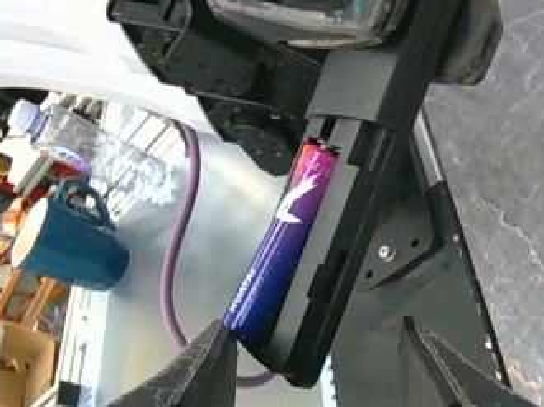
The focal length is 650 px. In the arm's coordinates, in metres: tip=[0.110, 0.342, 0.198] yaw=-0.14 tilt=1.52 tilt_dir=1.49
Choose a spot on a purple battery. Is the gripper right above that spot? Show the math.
Purple battery: pixel (266, 284)
Going straight down, the gripper lands at: (317, 330)
Gap right in the image: about 0.006 m (as if seen from straight overhead; perspective puts the point's pixel left of the landing spot)
Gap up in the image: about 0.002 m
Image right, in the arm's axes = (cos(yaw), sin(yaw)) = (cos(-0.14), sin(-0.14)) = (0.990, -0.140)
Image up, in the arm's axes = (-sin(yaw), cos(yaw)) = (0.140, 0.990)
Move = gap right * image right + gap up * image up = 0.006 * (0.990, -0.140) + 0.002 * (0.140, 0.990) = (0.006, 0.001) m
Target = tip + move = (0.110, 0.342) + (0.006, 0.001) = (0.116, 0.343) m
Distance to move = sqrt(0.006^2 + 0.001^2) = 0.006 m
Lined up (within 0.02 m)? 0.006 < 0.02, so yes
